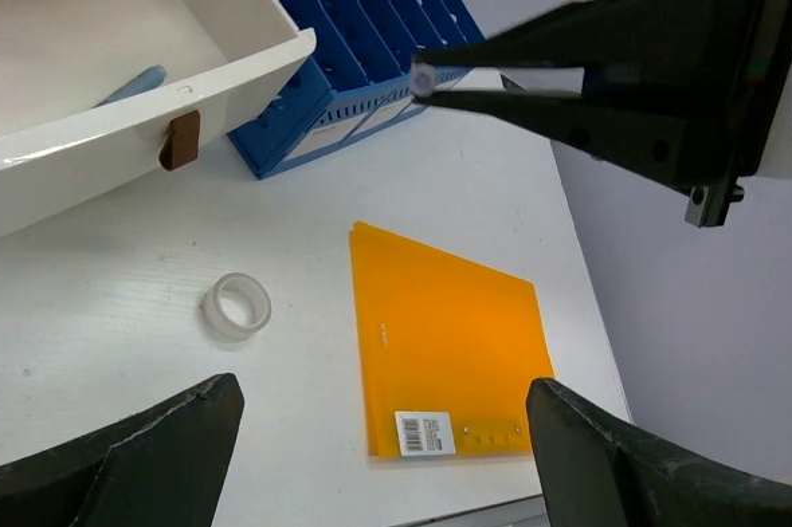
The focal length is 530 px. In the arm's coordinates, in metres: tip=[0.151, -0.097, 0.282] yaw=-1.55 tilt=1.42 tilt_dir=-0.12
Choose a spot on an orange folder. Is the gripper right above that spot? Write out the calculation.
Orange folder: at (454, 349)
Spot straight below the gripper: (102, 500)
Gap right in the image ≈ 0.313 m
Gap up in the image ≈ 0.198 m
Image right, in the arm's axes = (cos(yaw), sin(yaw)) = (cos(-1.55), sin(-1.55)) = (0.021, -1.000)
Image up, in the arm's axes = (-sin(yaw), cos(yaw)) = (1.000, 0.021)
Move = gap right × image right + gap up × image up = 0.313 × (0.021, -1.000) + 0.198 × (1.000, 0.021) = (0.205, -0.309) m
Goal = tip + move = (0.151, -0.097) + (0.205, -0.309) = (0.356, -0.406) m
Length of the move = √(0.205² + (-0.309)²) = 0.371 m
Lined up (within 0.02 m)? 0.371 ≥ 0.02, so no
